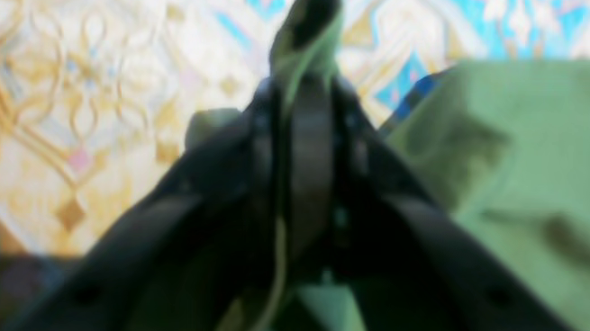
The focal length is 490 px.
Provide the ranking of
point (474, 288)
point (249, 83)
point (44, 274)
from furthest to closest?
point (249, 83)
point (44, 274)
point (474, 288)

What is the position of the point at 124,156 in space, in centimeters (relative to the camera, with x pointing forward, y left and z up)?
(15.6, 5.4, 0.3)

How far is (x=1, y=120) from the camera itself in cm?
14.8

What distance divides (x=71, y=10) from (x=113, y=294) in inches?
5.03

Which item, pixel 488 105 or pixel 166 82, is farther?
pixel 488 105

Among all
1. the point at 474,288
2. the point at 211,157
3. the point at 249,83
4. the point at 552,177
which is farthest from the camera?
the point at 552,177

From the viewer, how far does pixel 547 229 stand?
7.89 inches

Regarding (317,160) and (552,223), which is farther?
(552,223)

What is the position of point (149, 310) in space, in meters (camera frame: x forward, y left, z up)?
(0.068, 0.019, -0.019)

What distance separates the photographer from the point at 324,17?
108 millimetres

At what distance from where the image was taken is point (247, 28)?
178mm

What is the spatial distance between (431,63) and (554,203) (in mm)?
79

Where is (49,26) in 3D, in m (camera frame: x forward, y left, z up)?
(0.158, 0.079, 0.045)

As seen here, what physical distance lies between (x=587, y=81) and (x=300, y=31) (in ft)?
0.592

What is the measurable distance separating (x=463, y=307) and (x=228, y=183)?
1.69 inches

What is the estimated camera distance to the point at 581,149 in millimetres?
216

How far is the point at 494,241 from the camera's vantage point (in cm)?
18.9

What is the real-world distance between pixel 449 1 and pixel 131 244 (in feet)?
0.602

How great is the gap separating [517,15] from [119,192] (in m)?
0.187

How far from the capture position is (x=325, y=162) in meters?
0.094

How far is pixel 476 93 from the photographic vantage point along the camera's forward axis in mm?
202

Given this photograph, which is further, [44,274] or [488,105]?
[488,105]

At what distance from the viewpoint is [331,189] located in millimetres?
94
